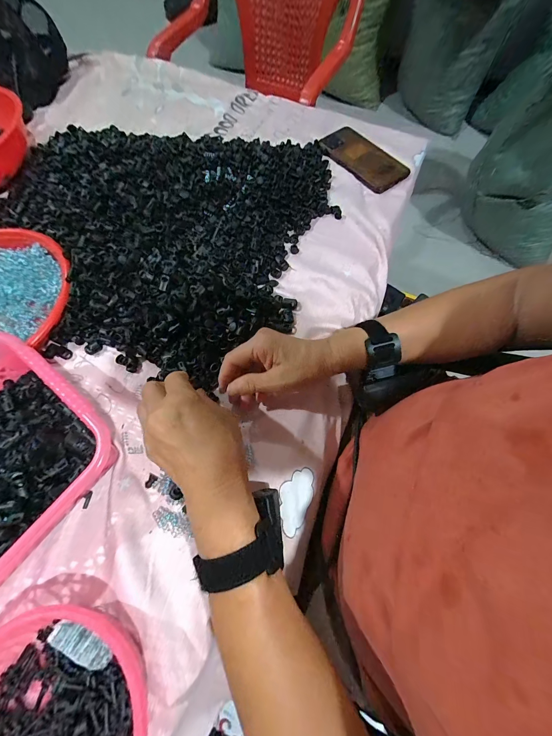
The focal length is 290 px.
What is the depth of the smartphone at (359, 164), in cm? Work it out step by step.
Opposite edges: (328, 135), (397, 184)
Real size across the line of sight ≈ 15.0 cm
Size in pixels = √((397 - 328)² + (184 - 135)²) = 85 px
Depth = focal length × real size / size in pixels = 290 × 15.0 / 85 = 51.2 cm
